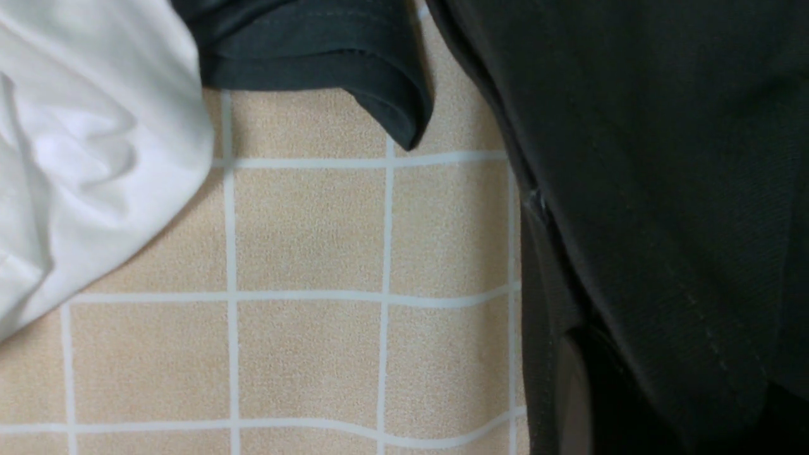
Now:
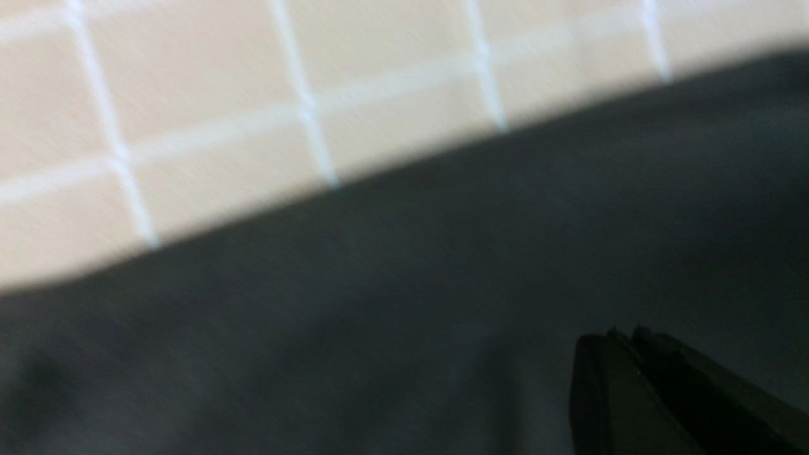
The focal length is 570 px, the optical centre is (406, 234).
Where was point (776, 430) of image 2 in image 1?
on the gripper
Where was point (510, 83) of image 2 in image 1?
out of view
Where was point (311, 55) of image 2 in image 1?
out of view
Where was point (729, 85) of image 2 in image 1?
out of view
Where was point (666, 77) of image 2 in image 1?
out of view
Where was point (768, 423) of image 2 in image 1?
on the gripper
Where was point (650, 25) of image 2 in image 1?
out of view
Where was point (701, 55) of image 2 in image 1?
out of view
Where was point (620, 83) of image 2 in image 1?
out of view
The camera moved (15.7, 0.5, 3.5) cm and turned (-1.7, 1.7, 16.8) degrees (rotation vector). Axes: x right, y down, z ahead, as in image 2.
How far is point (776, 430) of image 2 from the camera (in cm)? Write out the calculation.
Match in image 1: it moves with the camera, so can't triangulate
Depth: about 8.5 cm
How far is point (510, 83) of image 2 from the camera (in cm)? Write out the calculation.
Match in image 1: out of view, so can't triangulate
Depth: about 14.3 cm
